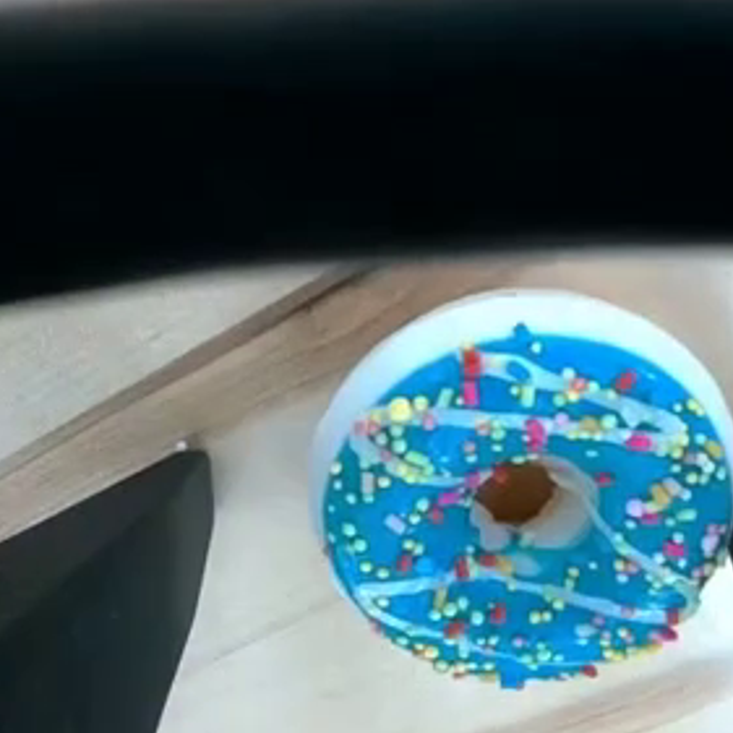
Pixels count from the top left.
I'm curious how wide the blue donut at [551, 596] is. Maybe 4.8 cm.
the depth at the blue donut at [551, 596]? I'd say 10.4 cm.
